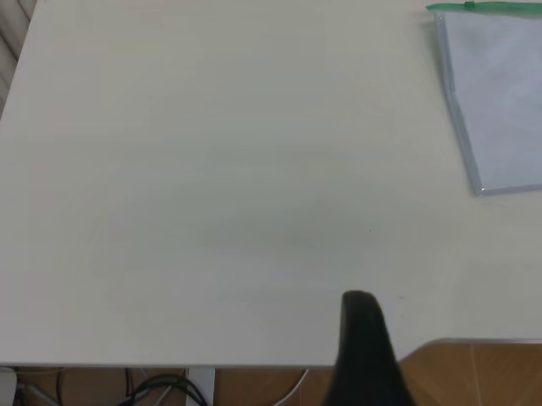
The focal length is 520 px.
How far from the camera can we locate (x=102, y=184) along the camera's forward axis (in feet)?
1.742

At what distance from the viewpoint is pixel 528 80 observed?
564mm

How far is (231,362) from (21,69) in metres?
0.415

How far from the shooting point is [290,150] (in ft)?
1.786

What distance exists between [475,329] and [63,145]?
44.6 cm

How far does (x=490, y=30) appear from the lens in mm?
596

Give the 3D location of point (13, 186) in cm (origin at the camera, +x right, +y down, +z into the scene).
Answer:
(-26.8, -2.3, 53.3)

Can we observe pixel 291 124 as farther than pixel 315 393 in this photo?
No

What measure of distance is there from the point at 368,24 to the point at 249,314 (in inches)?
14.54

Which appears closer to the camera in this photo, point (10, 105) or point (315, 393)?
point (10, 105)

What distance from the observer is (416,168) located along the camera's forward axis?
1.743 feet

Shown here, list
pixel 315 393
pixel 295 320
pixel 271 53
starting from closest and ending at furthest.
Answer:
pixel 295 320 → pixel 271 53 → pixel 315 393

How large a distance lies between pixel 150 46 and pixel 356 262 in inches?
13.76

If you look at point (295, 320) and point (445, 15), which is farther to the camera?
point (445, 15)

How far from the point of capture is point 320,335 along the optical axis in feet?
1.508

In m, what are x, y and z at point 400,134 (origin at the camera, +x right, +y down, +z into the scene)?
(0.131, -0.079, 0.549)

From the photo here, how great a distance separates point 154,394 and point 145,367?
3.380 ft

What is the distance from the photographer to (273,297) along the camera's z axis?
0.476 meters

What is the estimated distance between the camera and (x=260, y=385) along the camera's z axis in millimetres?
1428

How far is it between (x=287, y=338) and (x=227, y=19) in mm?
386

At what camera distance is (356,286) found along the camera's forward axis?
47.8cm

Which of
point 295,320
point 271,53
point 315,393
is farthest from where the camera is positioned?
point 315,393

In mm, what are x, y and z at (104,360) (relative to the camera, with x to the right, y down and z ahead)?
(-150, 132, 455)
